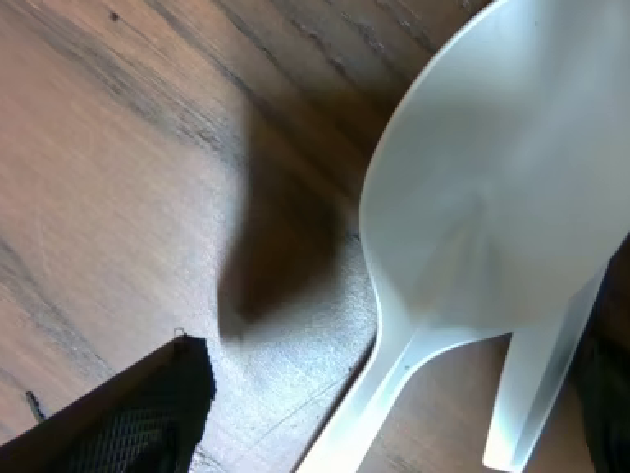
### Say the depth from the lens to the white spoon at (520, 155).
About 79 mm.

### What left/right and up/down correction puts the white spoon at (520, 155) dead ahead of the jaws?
Right: 21 mm / up: 40 mm.

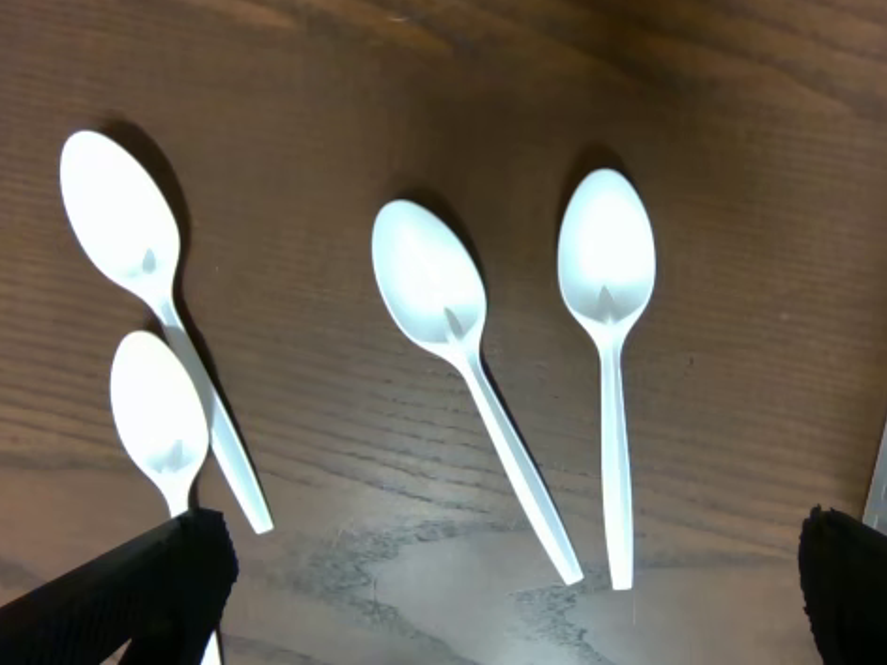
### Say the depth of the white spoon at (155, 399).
About 236 mm.

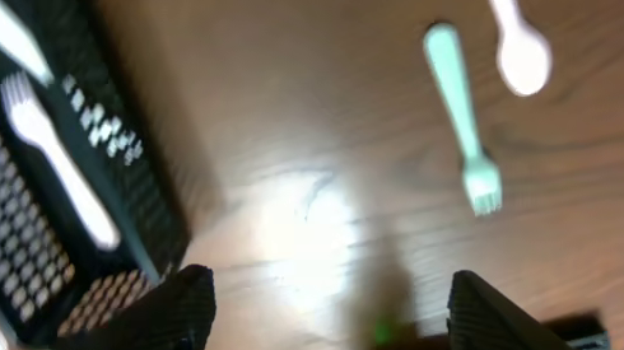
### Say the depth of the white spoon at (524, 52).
About 300 mm.

